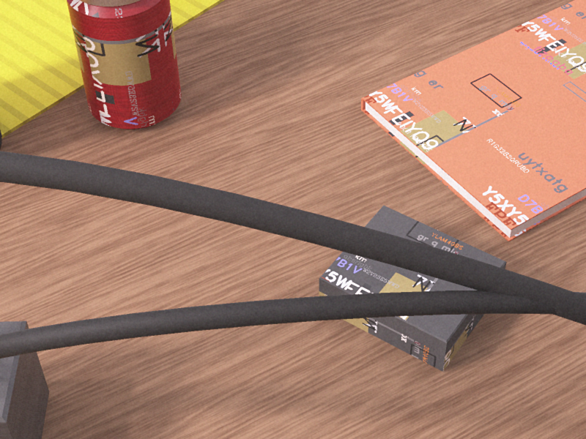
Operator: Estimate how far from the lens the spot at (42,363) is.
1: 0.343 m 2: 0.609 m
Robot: 2
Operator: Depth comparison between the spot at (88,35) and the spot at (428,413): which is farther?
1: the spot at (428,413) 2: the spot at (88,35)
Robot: 2
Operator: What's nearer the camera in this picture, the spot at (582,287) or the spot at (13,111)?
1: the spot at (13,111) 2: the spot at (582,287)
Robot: 2
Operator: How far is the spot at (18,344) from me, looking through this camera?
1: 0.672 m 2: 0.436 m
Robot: 2
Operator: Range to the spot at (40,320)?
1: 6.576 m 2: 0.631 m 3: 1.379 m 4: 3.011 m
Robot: 2
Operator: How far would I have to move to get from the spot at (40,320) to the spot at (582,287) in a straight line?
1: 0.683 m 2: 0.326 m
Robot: 2
